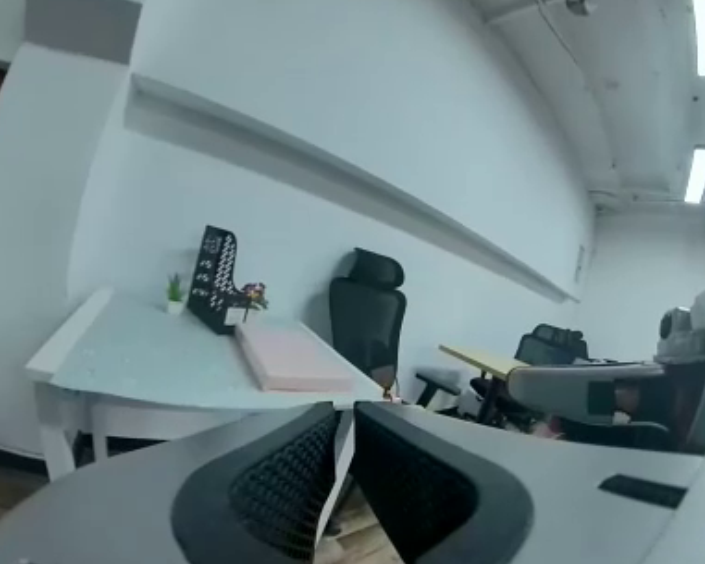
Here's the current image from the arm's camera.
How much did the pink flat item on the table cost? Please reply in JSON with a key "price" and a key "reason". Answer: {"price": null, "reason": "The photo doesn't show what it cost."}
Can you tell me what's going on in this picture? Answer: A gripper with two dark textured fingers is in an office-like room with white walls, desks and black chairs.
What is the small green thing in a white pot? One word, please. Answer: Plant
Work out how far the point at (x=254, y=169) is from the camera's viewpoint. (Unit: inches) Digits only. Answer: 41.4
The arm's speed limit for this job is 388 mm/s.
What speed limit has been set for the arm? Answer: 388 mm/s
